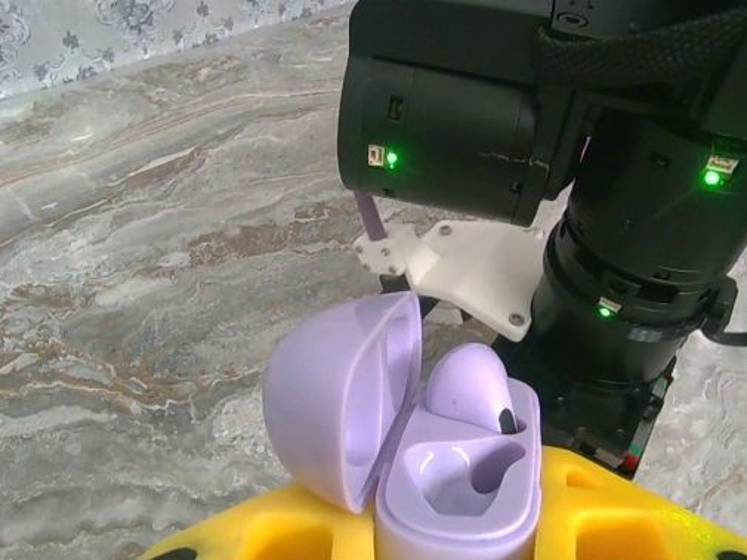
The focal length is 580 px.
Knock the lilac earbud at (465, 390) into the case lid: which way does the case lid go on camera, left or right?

left

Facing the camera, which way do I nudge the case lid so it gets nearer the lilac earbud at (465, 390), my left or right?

left

